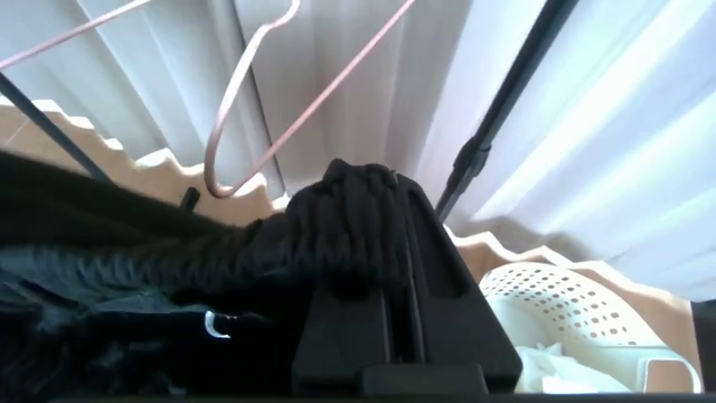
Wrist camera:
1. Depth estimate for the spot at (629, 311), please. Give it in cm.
Maybe 87.2 centimeters.
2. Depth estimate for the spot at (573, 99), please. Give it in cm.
Maybe 65.4 centimeters.
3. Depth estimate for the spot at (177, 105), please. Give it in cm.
Maybe 101.1 centimeters.
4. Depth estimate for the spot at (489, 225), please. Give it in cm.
Maybe 120.3 centimeters.
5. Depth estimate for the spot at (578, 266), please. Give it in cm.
Maybe 123.8 centimeters.
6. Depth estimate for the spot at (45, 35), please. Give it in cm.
Maybe 90.6 centimeters.
